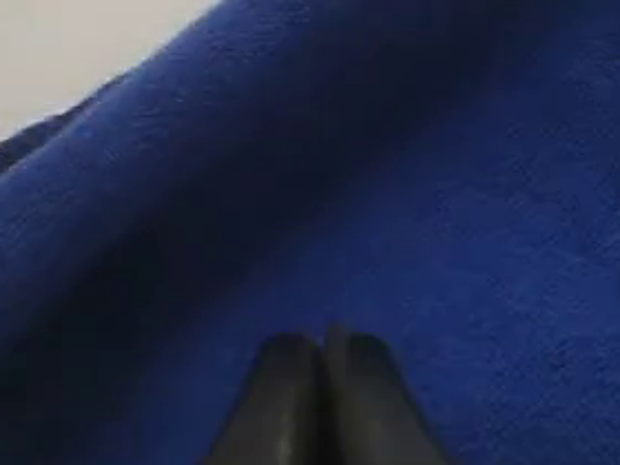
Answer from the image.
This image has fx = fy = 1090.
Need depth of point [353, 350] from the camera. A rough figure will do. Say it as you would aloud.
Eleven centimetres
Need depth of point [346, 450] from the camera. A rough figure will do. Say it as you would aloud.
Nine centimetres
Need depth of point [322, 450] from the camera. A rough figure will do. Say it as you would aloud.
Ten centimetres
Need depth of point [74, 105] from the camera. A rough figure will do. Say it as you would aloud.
Twenty-one centimetres
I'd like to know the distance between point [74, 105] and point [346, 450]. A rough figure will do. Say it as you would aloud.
Thirteen centimetres
